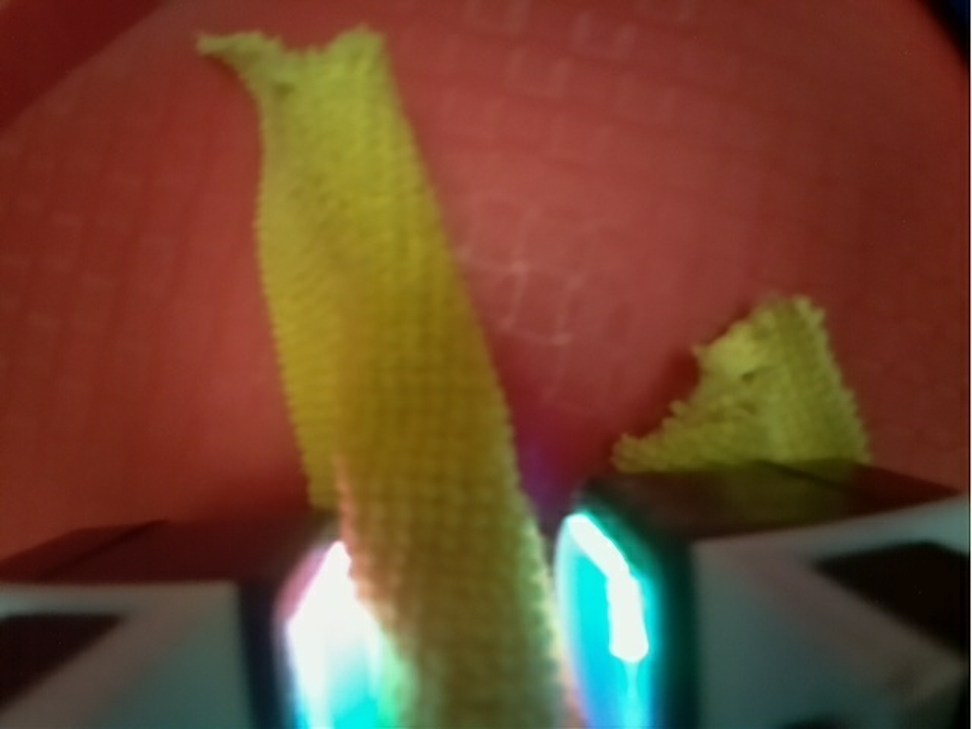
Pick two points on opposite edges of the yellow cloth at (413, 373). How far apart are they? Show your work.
Real size ≈ 2.8 cm
Endpoints: (290, 406), (487, 354)
Size in pixels = √((487 − 290)² + (406 − 354)²) = 204 px
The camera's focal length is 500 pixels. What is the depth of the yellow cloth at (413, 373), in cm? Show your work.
Distance from the camera = focal length × real size ÷ size in pixels = 500 × 2.8 ÷ 204 = 6.9 cm
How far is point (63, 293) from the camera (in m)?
0.072
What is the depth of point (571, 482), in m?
0.073
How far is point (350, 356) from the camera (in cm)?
6.5
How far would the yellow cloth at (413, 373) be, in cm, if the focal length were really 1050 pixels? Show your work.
Distance from the camera = focal length × real size ÷ size in pixels = 1050 × 2.8 ÷ 204 = 14.4 cm
